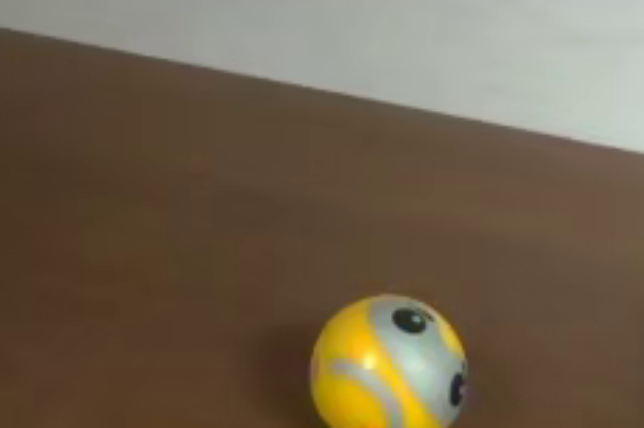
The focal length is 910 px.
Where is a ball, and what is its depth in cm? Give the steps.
Position in the image: (387, 359)
Edges: (312, 372), (466, 372)
Size in pixels = 466 − 312 = 154 px
True size ≈ 5.4 cm
Distance = focal length × true size ÷ size in pixels = 910 × 5.4 ÷ 154 = 31.9 cm
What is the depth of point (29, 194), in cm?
46.2
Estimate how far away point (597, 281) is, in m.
0.462
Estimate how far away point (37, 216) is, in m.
0.446
